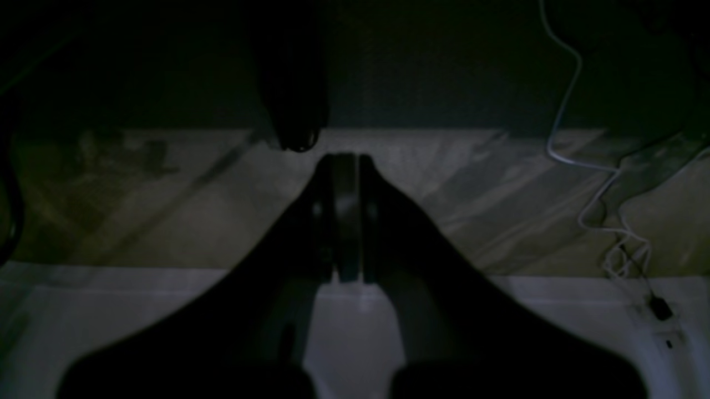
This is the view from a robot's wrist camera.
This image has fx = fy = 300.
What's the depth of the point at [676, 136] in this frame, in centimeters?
65.2 centimeters
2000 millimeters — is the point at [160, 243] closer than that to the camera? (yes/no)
Yes
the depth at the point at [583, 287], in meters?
1.058 meters
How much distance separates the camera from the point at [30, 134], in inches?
27.9 inches
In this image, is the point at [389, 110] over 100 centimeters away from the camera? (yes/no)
No
